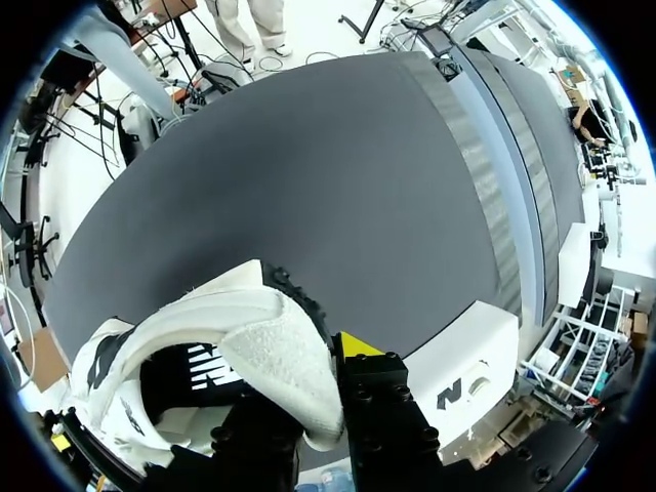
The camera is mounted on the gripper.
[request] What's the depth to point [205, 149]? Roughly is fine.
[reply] about 32 cm
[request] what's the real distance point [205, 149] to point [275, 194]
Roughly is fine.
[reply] about 17 cm
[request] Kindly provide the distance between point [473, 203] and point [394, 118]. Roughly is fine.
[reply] about 27 cm
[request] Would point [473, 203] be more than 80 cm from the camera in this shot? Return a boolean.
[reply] false
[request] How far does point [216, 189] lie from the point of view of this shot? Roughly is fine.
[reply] about 33 cm
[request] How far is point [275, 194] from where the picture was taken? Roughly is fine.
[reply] about 35 cm
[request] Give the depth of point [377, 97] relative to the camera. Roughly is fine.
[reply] about 37 cm
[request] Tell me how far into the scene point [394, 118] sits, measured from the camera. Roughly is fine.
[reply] about 38 cm
